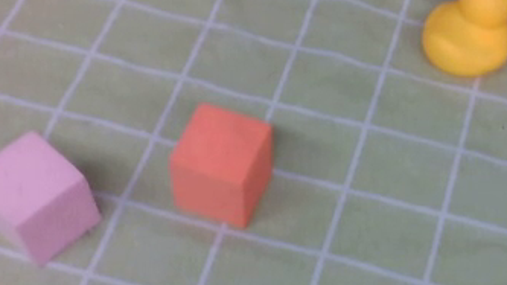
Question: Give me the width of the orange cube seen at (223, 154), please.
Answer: 1.8 in

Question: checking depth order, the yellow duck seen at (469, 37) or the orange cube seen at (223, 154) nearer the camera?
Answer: the orange cube

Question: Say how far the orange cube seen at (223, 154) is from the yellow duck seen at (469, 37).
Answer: 5.9 in

